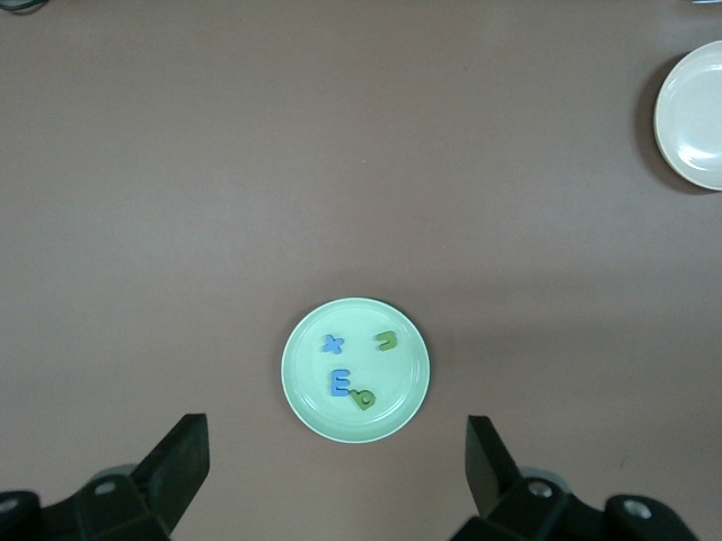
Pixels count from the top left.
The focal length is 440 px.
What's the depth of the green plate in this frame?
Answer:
Roughly 61.2cm from the viewpoint.
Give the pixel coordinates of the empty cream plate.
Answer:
<694, 114>
